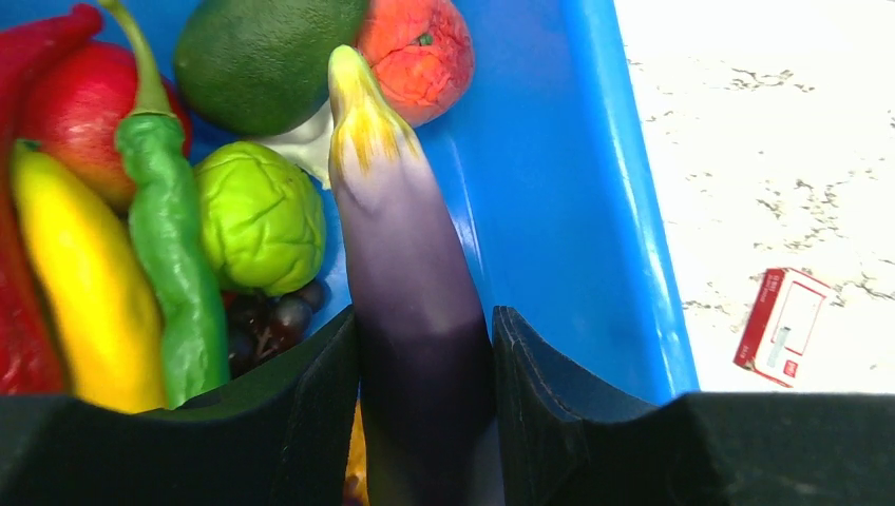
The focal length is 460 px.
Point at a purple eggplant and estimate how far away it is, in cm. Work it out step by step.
Position in the image: (426, 353)
Edges: (349, 285), (468, 270)
Span in the image = √((468 − 349)² + (285 − 270)²) = 120 px
True span ≈ 3.4 cm
Depth = focal length × true span / span in the image = 460 × 3.4 / 120 = 13.0 cm
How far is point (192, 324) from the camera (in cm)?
16.9
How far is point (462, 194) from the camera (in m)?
0.265
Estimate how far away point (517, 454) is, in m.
0.099
